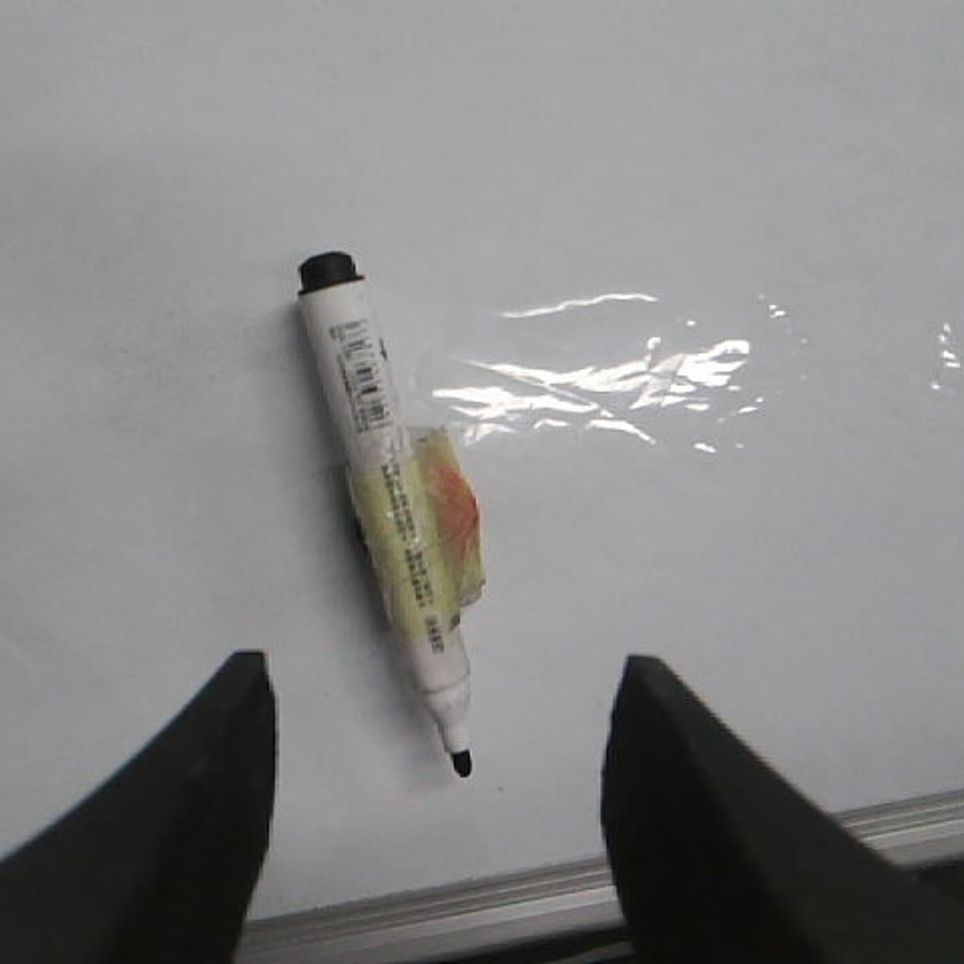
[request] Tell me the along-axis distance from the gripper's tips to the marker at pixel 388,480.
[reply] 11.1 centimetres
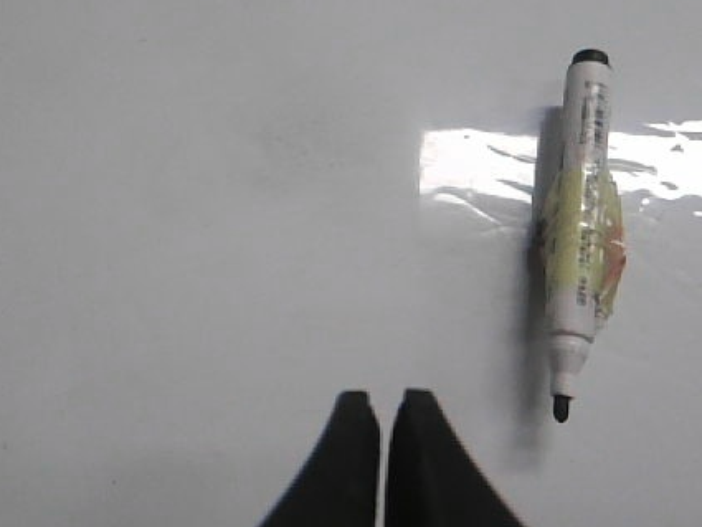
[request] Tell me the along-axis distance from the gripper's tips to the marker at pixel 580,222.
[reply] 14.5 centimetres
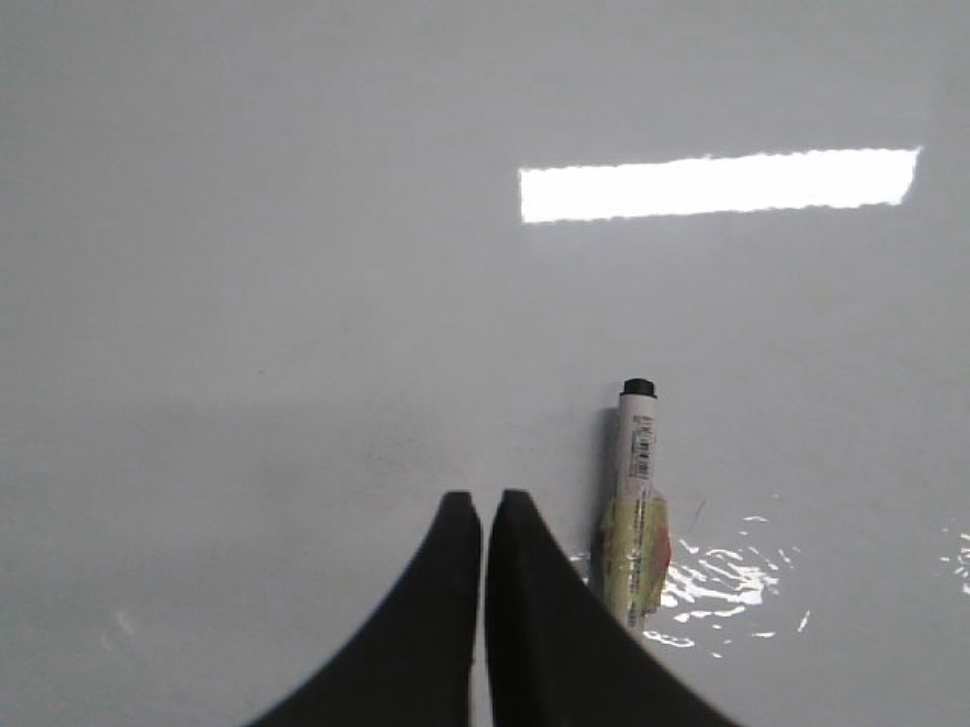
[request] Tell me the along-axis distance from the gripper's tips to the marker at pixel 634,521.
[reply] 15.2 centimetres
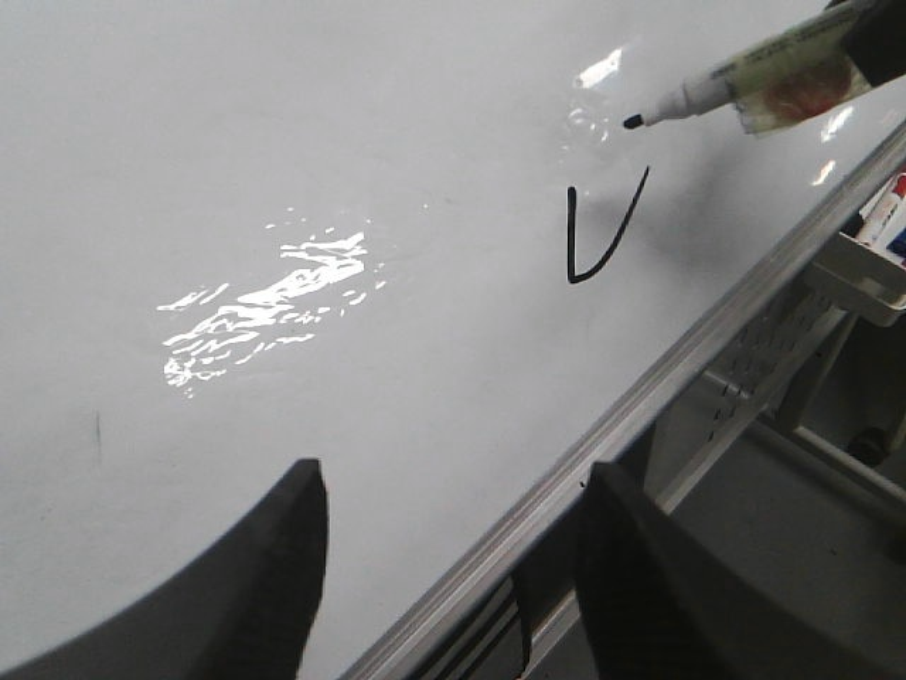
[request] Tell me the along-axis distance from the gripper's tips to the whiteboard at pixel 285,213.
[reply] 15.3 centimetres
